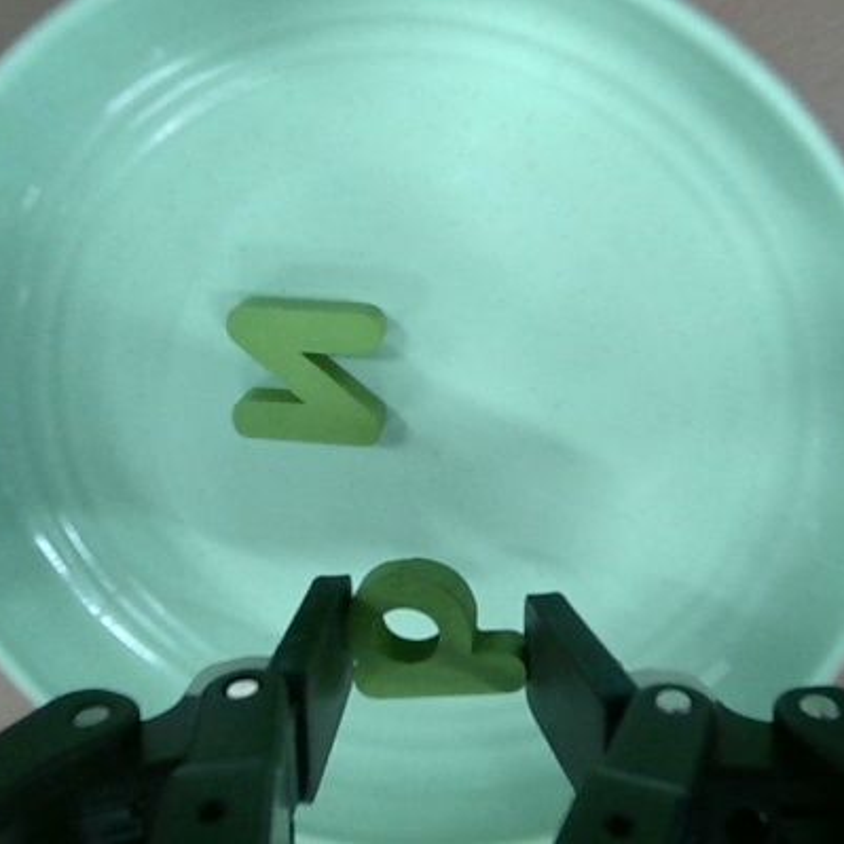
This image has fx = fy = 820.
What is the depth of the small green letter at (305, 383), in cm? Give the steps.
Actual size ≈ 3.0 cm
Opposite edges: (305, 301), (305, 441)
Size in the image = 441 − 301 = 140 px
Distance = focal length × actual size ÷ size in the image = 820 × 3.0 ÷ 140 = 17.6 cm
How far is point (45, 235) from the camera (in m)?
0.161
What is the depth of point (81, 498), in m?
0.185
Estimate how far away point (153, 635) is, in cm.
19.5
